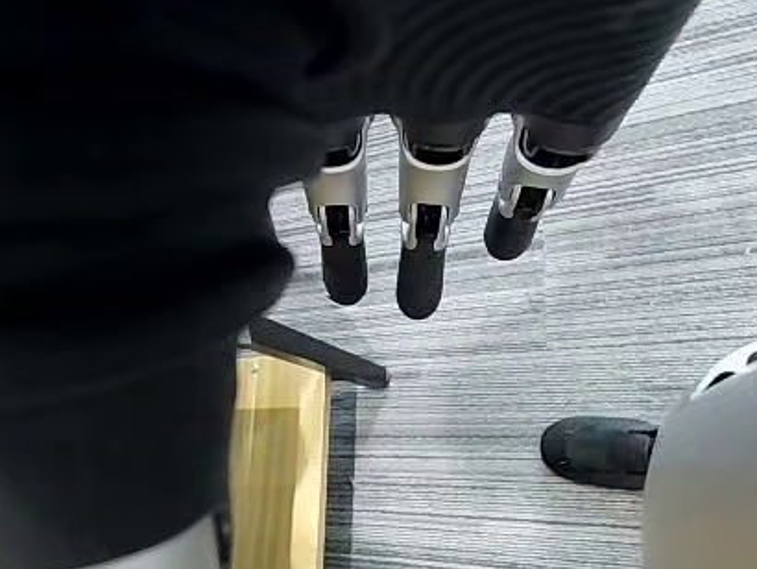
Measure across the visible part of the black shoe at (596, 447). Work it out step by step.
Actual span: about 6.1 cm
Edges: (591, 483), (602, 417)
Span in the image = sqrt((602 - 591)^2 + (483 - 417)^2) = 67 px
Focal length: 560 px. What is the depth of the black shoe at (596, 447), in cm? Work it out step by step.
Distance from the camera = focal length * actual span / span in the image = 560 * 6.1 / 67 = 51.0 cm
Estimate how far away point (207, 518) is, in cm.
6.5
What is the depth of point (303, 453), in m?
0.55
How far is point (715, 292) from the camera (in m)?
0.52
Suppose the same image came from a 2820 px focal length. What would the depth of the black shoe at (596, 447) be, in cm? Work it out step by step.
Distance from the camera = focal length * actual span / span in the image = 2820 * 6.1 / 67 = 256.7 cm
